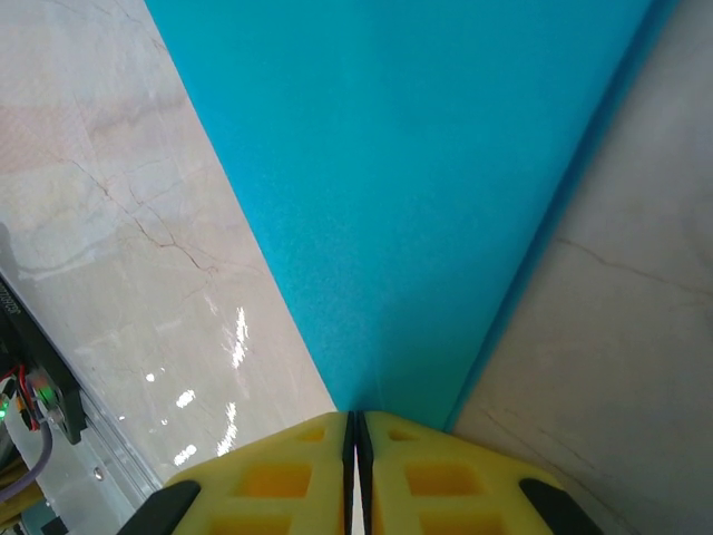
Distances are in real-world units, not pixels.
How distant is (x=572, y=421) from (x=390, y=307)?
0.032m

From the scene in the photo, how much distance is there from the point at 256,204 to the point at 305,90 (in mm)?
28

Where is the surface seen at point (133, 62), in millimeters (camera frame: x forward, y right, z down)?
(105, -53, -50)

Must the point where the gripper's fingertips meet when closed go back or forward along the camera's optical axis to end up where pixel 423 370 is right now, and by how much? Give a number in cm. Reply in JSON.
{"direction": "back", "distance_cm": 1.7}

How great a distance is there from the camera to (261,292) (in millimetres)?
103

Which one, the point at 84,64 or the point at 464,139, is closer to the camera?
the point at 464,139

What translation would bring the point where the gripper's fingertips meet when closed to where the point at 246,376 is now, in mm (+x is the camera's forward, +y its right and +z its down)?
(29, -30, -5)

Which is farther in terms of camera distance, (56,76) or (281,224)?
(56,76)

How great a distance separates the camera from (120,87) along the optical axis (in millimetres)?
112

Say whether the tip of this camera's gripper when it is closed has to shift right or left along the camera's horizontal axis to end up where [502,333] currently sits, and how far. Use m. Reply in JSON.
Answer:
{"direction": "right", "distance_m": 0.021}

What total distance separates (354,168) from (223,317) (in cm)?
6.7

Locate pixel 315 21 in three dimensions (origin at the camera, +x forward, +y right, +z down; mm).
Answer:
(63, -5, -36)

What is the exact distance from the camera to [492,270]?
61mm

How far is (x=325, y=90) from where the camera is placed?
0.067 metres

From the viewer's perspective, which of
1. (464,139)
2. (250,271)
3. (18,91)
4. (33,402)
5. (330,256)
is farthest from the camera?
(33,402)

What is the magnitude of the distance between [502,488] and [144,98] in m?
0.112

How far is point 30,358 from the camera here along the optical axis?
11.49 inches

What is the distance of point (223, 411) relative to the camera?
14.0 centimetres

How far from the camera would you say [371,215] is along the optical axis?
0.070 metres

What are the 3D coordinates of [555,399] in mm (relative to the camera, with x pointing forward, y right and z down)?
(62, 29, 19)

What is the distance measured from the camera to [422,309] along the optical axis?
7.1 centimetres

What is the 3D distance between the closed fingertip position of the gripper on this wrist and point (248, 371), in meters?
0.040

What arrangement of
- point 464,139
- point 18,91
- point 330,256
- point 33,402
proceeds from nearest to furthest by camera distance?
point 464,139
point 330,256
point 18,91
point 33,402

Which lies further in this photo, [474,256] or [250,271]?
[250,271]

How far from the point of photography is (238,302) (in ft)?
0.362

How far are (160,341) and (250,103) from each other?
0.106 m

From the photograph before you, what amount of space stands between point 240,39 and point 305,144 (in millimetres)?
22
